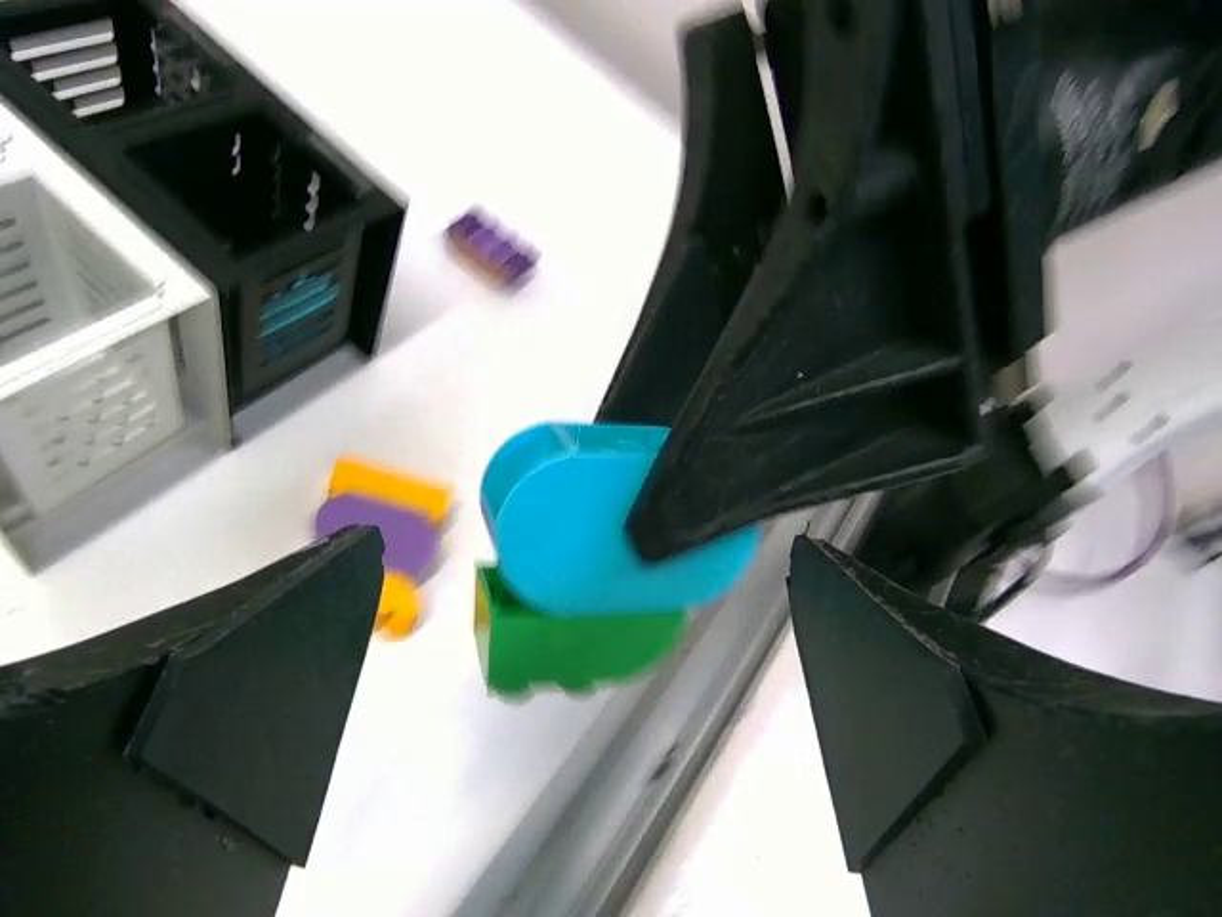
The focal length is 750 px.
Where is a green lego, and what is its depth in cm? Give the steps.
Position in the image: (527, 648)
Edge pixels: (476, 625), (651, 666)
Size in the image = sqrt((651 - 476)^2 + (666 - 625)^2) = 180 px
Actual size ≈ 4.7 cm
Depth = focal length * actual size / size in the image = 750 * 4.7 / 180 = 19.6 cm
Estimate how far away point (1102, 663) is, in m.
0.597
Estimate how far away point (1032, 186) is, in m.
0.150
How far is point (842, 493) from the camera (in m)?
0.168
